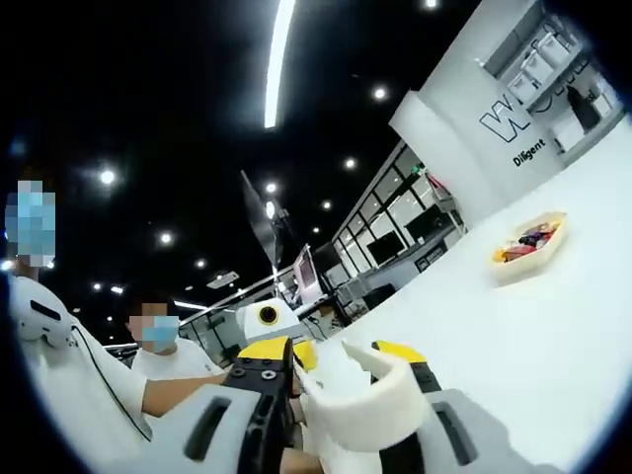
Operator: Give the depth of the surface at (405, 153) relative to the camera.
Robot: 3.4 meters
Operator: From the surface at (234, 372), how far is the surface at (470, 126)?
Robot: 3.0 meters
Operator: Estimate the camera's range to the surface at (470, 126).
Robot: 1.8 meters
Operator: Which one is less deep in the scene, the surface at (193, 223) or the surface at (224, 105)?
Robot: the surface at (224, 105)
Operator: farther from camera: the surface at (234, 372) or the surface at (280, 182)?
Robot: the surface at (280, 182)
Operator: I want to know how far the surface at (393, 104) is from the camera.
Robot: 2.6 meters
